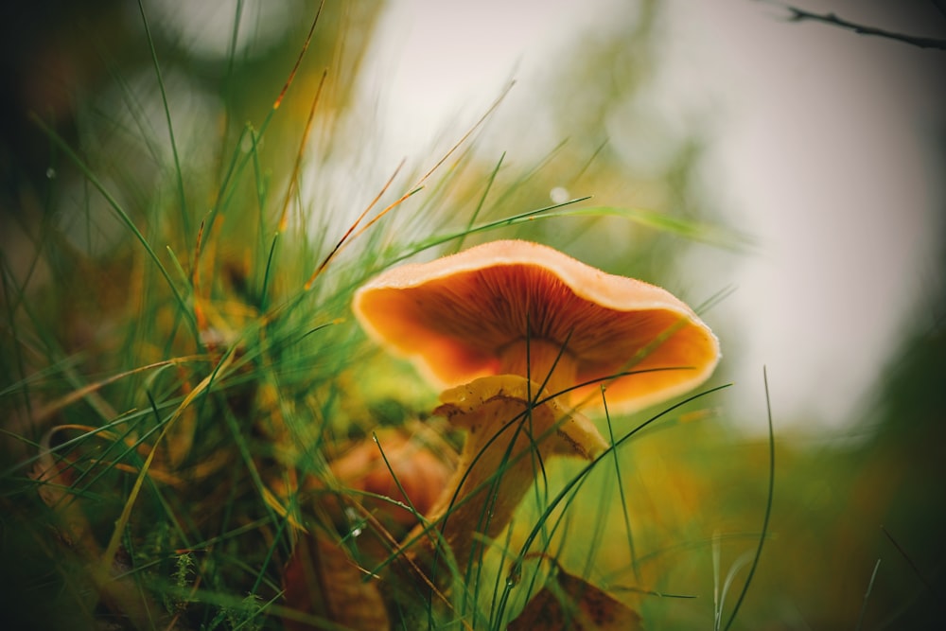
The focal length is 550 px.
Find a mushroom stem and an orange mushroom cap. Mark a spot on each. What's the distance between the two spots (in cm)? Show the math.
Mushroom stem: pixel (496, 465), depth ≈ 9.3 cm
Orange mushroom cap: pixel (537, 311), depth ≈ 9.8 cm
Difference across the image ≈ 2.7 cm
Depth difference = 9.8 − 9.3 = 0.5 cm
Total distance = √(difference across the image² + depth difference²) = √(2.7² + 0.5²) = 2.7 cm
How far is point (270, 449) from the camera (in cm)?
9.8
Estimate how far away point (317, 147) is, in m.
0.116
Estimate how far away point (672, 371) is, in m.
0.109
